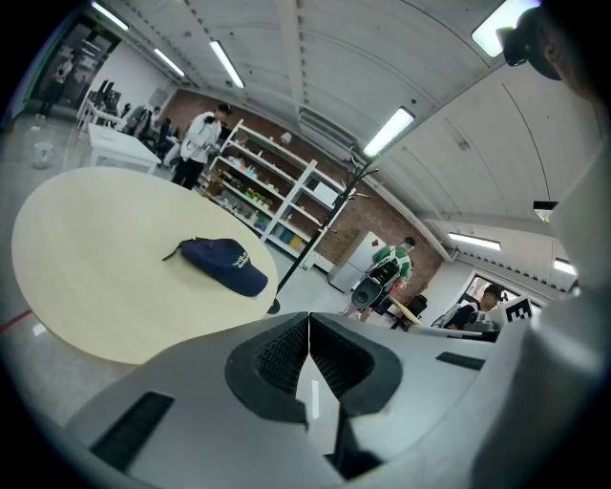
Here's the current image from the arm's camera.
in the picture how much farther away point column 395, row 168 is than the cap seen at column 224, row 265
Answer: 2.22 m
Find which of point column 306, row 170 and point column 370, row 297 lies farther from the camera.
Answer: Point column 306, row 170
how far away is point column 230, row 186 from the camera in this shot
Answer: 2.74 m
how far away is point column 273, row 292 from the camera in this shot
Answer: 0.48 m
I'd like the distance from the camera to point column 355, row 134.
Answer: 2.33 m
